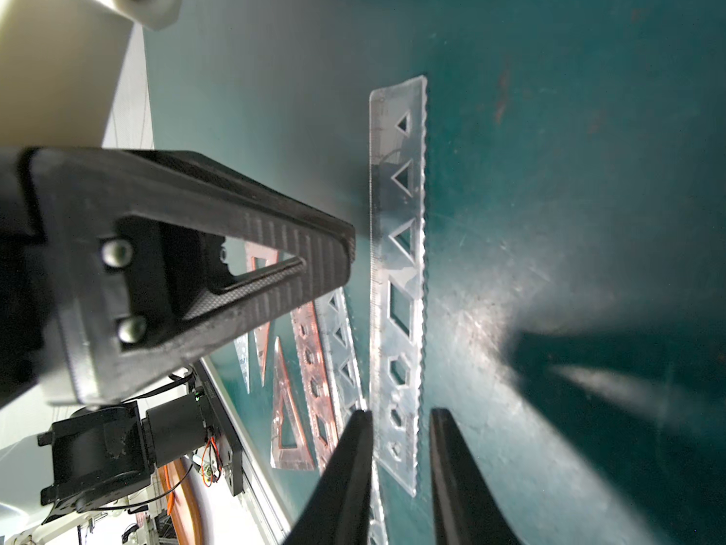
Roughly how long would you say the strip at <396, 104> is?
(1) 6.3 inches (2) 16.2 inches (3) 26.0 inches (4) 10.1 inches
1
